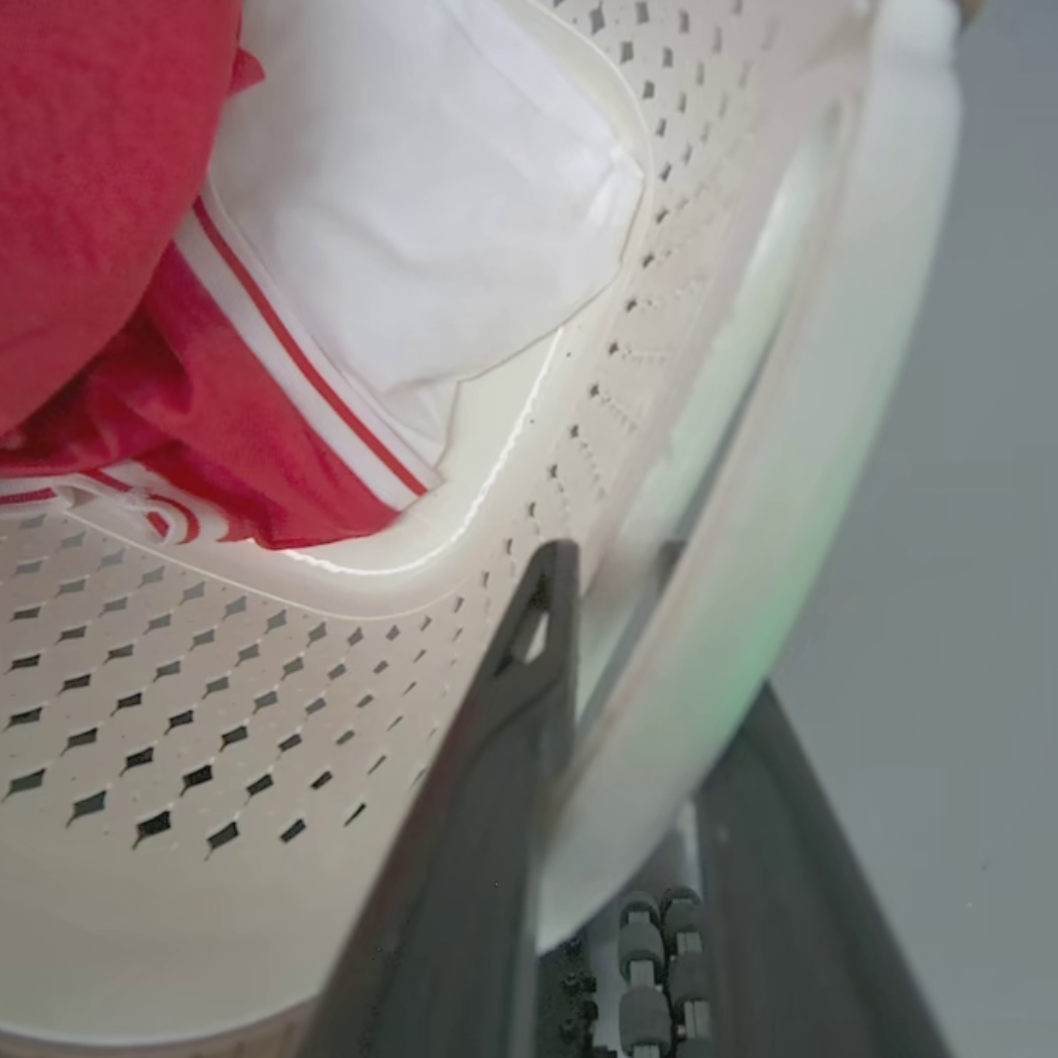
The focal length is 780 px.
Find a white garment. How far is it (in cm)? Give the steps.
Pixel: (422, 191)
Edge pixels: (236, 322), (531, 37)
Apparent size = √((531 - 236)² + (322 - 37)²) = 410 px
Real size ≈ 12.3 cm
Depth = focal length × real size / apparent size = 780 × 12.3 / 410 = 23.4 cm
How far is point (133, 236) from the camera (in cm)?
19.0
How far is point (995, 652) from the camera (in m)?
0.401
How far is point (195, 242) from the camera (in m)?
0.225
